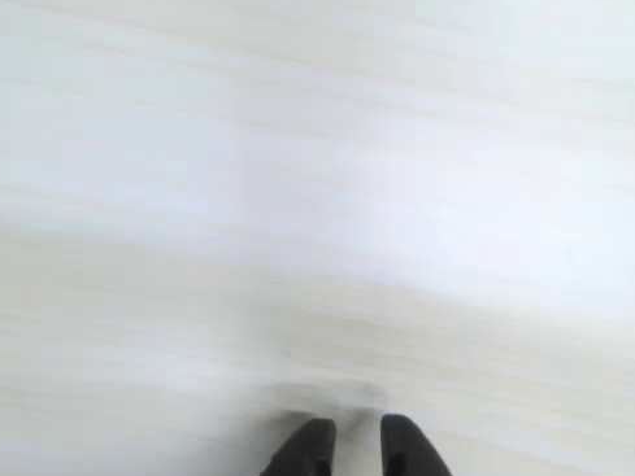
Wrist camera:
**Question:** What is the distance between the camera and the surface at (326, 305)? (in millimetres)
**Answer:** Roughly 120 mm.

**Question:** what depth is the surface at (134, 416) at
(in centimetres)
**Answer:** Roughly 11.2 cm.

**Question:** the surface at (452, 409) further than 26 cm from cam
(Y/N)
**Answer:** N.

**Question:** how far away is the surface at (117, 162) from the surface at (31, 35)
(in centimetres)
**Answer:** Roughly 4.0 cm.

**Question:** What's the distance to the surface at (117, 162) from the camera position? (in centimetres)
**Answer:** Roughly 12.1 cm.

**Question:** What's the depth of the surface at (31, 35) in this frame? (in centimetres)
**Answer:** Roughly 12.3 cm.

